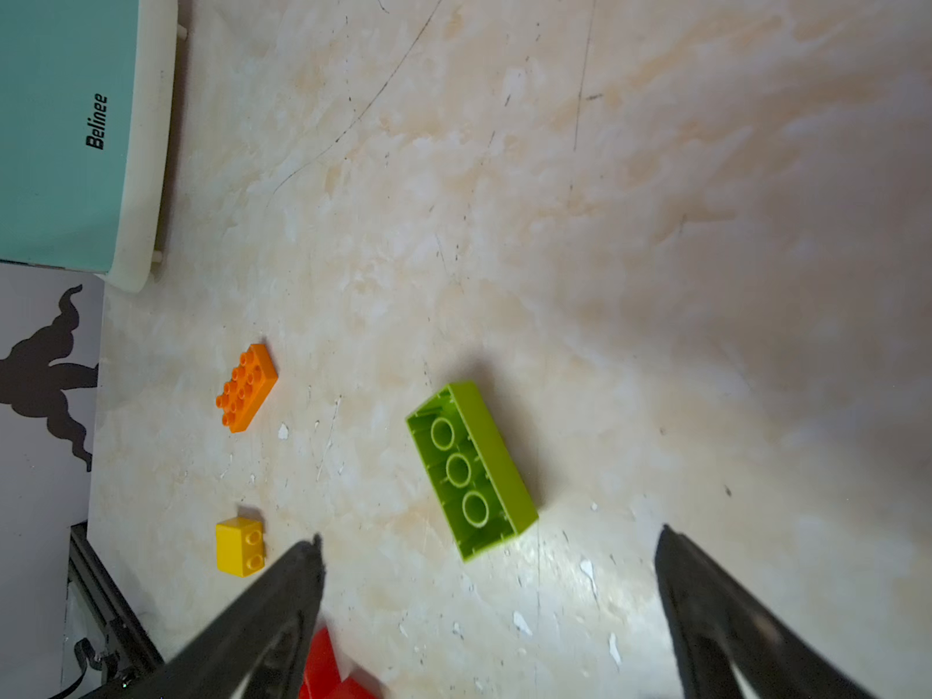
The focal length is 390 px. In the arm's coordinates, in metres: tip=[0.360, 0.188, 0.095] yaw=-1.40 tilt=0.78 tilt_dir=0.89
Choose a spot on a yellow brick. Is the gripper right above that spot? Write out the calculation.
Yellow brick: pixel (239, 535)
Where the gripper would land: (592, 487)
Offset right in the image ~ -0.256 m
Offset up in the image ~ -0.067 m
Image right, in the arm's axes = (cos(yaw), sin(yaw)) = (cos(-1.40), sin(-1.40)) = (0.170, -0.985)
Image up, in the arm's axes = (-sin(yaw), cos(yaw)) = (0.985, 0.170)
Move = offset right * image right + offset up * image up = -0.256 * (0.170, -0.985) + (-0.067) * (0.985, 0.170) = (-0.110, 0.241) m
New position = tip + move = (0.360, 0.188) + (-0.110, 0.241) = (0.250, 0.429) m
Distance to move = sqrt((-0.110)**2 + 0.241**2) = 0.265 m
Lined up (within 0.02 m)? 0.265 >= 0.02, so no
